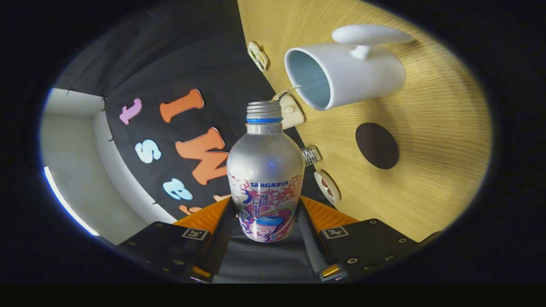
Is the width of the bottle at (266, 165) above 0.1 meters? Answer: no
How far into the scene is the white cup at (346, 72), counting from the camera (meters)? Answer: about 0.08 meters
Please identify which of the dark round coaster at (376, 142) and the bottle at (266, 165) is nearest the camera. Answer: the bottle
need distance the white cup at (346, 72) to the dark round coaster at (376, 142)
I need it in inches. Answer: about 6 inches
